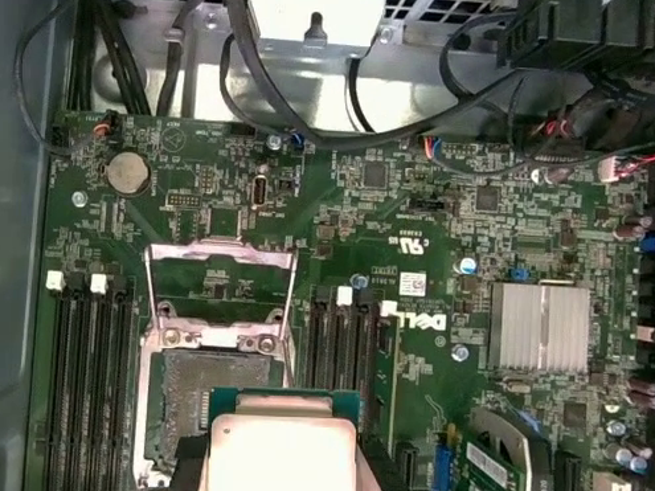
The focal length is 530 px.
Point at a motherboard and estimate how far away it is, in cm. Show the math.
Location: (516, 315)
Opposite edges: (38, 310), (636, 349)
Apparent size = √((636 - 38)² + (349 - 310)²) = 599 px
Real size ≈ 30.1 cm
Depth = focal length · real size / apparent size = 530 · 30.1 / 599 = 26.6 cm
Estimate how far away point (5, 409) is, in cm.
23.5
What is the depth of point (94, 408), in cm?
25.4
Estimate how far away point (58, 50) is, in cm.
26.3
